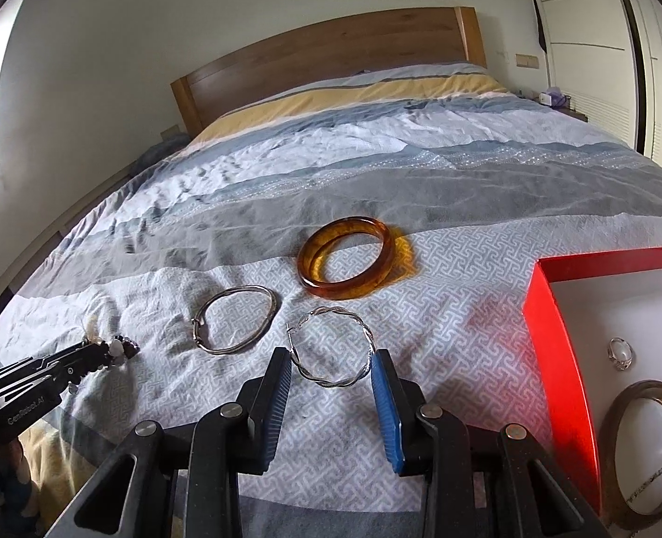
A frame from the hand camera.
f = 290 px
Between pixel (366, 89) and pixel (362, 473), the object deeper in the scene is pixel (366, 89).
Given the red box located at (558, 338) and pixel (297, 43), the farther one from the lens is pixel (297, 43).
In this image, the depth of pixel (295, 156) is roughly 52.8 cm.
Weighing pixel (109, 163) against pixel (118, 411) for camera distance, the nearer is pixel (118, 411).
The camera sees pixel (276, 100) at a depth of 114.1 cm.
